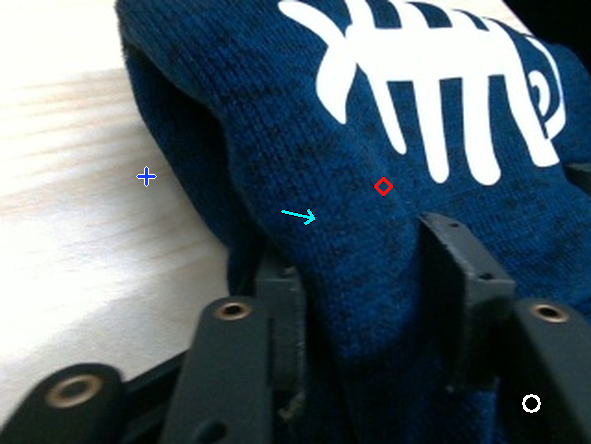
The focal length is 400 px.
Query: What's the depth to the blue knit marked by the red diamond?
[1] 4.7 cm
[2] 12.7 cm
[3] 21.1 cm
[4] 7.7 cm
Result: [4]
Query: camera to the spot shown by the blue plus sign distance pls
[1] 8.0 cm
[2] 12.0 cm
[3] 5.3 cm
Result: [2]
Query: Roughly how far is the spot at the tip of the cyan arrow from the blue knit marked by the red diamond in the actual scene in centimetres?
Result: 1.6 cm.
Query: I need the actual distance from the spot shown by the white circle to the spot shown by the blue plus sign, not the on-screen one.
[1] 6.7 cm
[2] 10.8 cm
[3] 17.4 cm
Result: [2]
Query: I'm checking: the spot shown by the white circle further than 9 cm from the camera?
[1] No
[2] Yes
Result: [1]
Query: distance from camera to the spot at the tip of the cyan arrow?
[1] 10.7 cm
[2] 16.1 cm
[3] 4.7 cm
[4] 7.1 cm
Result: [4]
